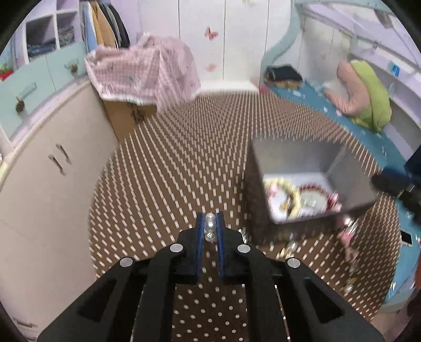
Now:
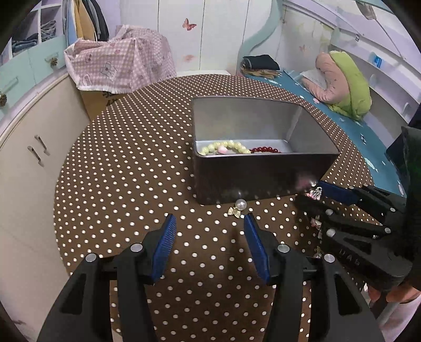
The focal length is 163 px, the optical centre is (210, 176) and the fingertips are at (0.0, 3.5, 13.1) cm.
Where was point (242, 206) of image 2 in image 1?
[293, 247]
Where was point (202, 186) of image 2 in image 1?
[264, 232]
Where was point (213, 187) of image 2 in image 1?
[271, 232]
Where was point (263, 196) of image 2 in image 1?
[309, 235]
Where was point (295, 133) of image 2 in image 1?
[336, 170]
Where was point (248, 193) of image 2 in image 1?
[297, 233]
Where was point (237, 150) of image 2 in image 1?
[286, 189]
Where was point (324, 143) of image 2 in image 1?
[363, 188]
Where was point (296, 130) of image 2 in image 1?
[337, 168]
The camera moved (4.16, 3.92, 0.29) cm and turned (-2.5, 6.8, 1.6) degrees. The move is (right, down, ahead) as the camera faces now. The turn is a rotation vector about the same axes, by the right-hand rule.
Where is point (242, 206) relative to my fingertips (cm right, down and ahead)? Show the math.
Match in image 1: (293, 247)
Lens distortion: too large to triangulate
Estimated depth ≈ 15.6 cm
Right of the camera = (x - centre x) * depth / focal length = (242 - 210) * 15.6 / 163 = 3.1 cm
Down from the camera = (y - centre y) * depth / focal length = (206 - 176) * 15.6 / 163 = 2.9 cm
From the fingertips = (right, down, depth) - fingertips = (3.1, 2.9, 15.6) - (0.0, 3.5, 13.1) = (3.1, -0.6, 2.5) cm
Between the fingers? no
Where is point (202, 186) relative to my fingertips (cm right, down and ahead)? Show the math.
Match in image 1: (264, 232)
Lens distortion: too large to triangulate
Estimated depth ≈ 13.8 cm
Right of the camera = (x - centre x) * depth / focal length = (202 - 210) * 13.8 / 163 = -0.7 cm
Down from the camera = (y - centre y) * depth / focal length = (186 - 176) * 13.8 / 163 = 0.8 cm
From the fingertips = (right, down, depth) - fingertips = (-0.7, 0.8, 13.8) - (0.0, 3.5, 13.1) = (-0.7, -2.7, 0.7) cm
Between the fingers? no
